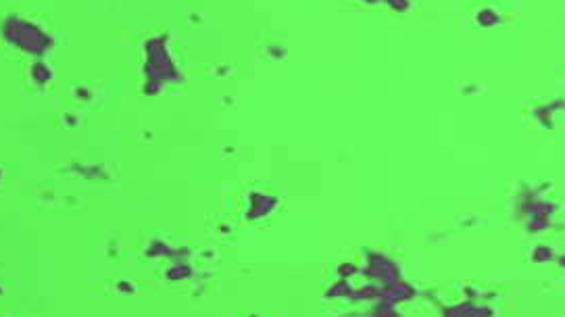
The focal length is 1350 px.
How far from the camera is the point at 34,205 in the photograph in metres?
0.221

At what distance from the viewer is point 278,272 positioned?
8.79 inches

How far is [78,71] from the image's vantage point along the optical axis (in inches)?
8.02

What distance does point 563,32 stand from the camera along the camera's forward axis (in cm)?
18.9
